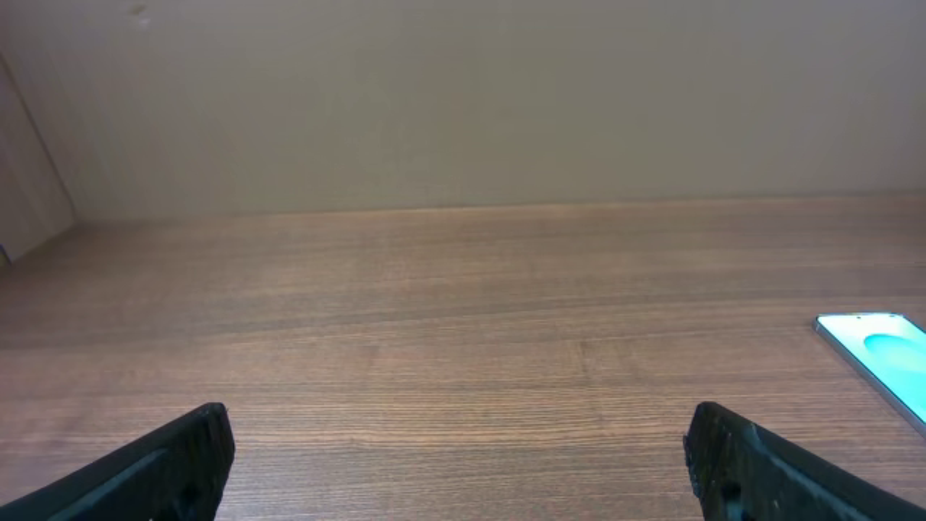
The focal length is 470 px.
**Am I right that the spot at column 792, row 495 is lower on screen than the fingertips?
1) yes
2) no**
1

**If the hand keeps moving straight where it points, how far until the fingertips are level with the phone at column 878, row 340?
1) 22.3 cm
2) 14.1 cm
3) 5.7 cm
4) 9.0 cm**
1

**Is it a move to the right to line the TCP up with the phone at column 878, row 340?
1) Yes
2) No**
1

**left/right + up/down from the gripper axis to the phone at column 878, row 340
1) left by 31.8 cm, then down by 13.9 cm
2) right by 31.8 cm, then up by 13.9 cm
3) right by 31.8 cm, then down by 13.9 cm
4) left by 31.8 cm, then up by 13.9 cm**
3

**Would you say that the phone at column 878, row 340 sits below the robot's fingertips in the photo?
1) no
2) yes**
1

